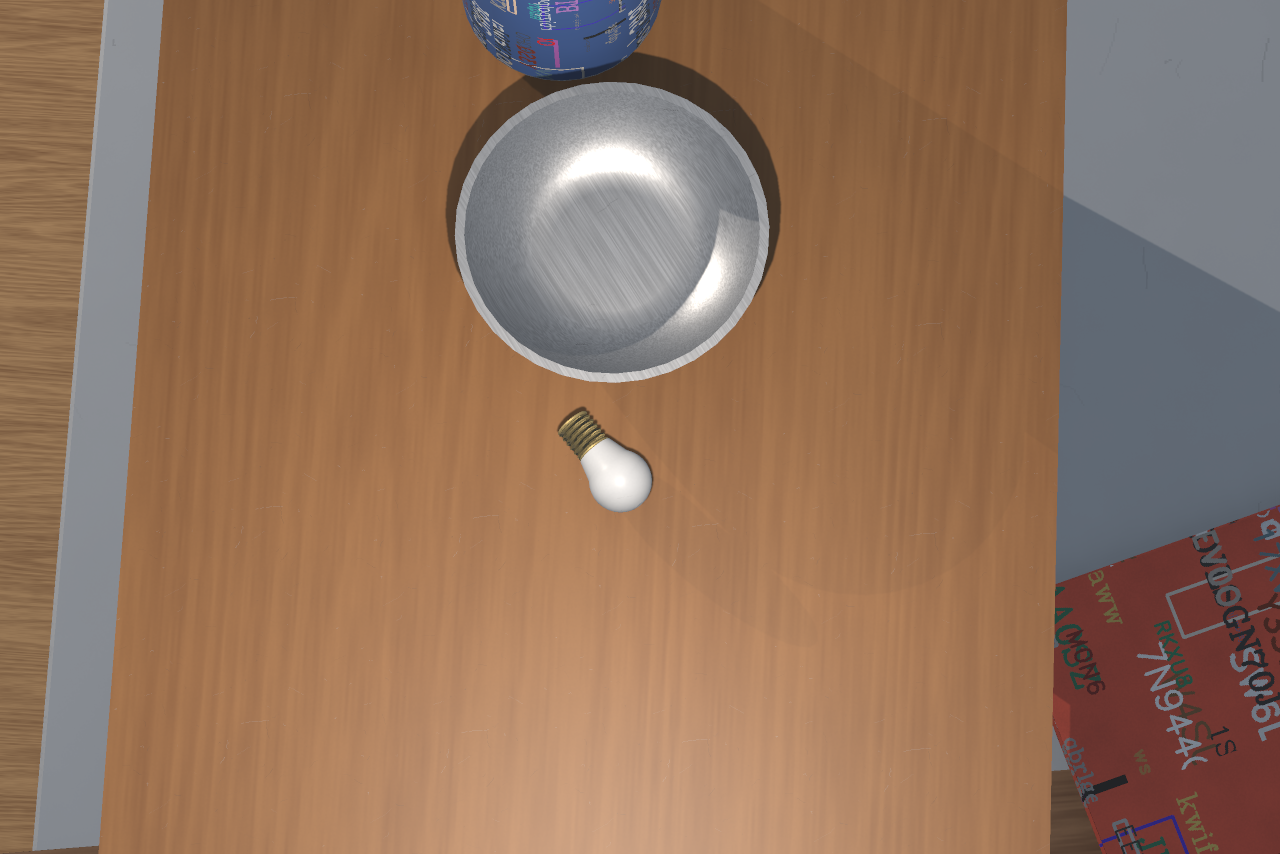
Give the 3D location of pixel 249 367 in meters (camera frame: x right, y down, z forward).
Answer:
(-0.126, -0.019, 1.382)

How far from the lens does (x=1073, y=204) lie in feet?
5.946

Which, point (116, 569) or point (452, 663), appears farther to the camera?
point (116, 569)

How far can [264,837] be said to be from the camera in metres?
1.343

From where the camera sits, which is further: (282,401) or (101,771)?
(101,771)

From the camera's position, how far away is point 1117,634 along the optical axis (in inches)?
69.06

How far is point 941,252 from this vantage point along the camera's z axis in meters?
1.389

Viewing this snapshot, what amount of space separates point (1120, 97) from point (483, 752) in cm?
59.0

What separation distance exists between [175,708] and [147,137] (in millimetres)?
519

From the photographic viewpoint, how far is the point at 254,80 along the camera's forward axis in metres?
1.406

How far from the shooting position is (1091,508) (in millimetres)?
1779

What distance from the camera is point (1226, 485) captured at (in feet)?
5.843

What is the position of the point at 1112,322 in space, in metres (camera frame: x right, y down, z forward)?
(0.198, -0.044, 1.799)

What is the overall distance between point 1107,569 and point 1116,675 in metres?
0.044

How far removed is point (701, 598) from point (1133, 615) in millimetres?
436

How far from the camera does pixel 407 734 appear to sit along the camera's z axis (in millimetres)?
1351

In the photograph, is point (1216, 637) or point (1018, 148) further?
point (1216, 637)
